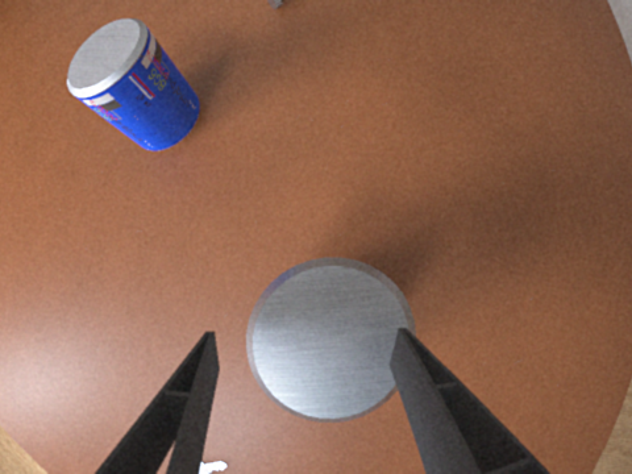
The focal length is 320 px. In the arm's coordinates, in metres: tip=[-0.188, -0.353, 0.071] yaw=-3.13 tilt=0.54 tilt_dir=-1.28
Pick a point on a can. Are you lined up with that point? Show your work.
Can: at (327, 339)
Spot straight below the gripper: (311, 341)
Gap right in the picture ≈ 0.006 m
Gap up in the picture ≈ 0.002 m
Picture right, in the arm's axes = (cos(yaw), sin(yaw)) = (cos(-3.13), sin(-3.13)) = (-1.000, -0.012)
Picture up, in the arm's axes = (-sin(yaw), cos(yaw)) = (0.012, -1.000)
Move = gap right · picture right + gap up · picture up = 0.006 · (-1.000, -0.012) + 0.002 · (0.012, -1.000) = (-0.006, -0.002) m
Goal = tip + move = (-0.188, -0.353) + (-0.006, -0.002) = (-0.194, -0.355) m
Length of the move = √((-0.006)² + (-0.002)²) = 0.006 m
Lined up (within 0.02 m)? 0.006 < 0.02, so yes
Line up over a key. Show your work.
Key: at (212, 466)
Spot straight below the gripper: (311, 341)
Gap right in the picture ≈ -0.089 m
Gap up in the picture ≈ -0.139 m
Picture right, in the arm's axes = (cos(yaw), sin(yaw)) = (cos(-3.13), sin(-3.13)) = (-1.000, -0.012)
Picture up, in the arm's axes = (-sin(yaw), cos(yaw)) = (0.012, -1.000)
Move = gap right · picture right + gap up · picture up = -0.089 · (-1.000, -0.012) + (-0.139) · (0.012, -1.000) = (0.087, 0.140) m
Goal = tip + move = (-0.188, -0.353) + (0.087, 0.140) = (-0.101, -0.213) m
Length of the move = √(0.087² + 0.140²) = 0.165 m
Already lined up (within 0.02 m)? 0.165 ≥ 0.02, so no
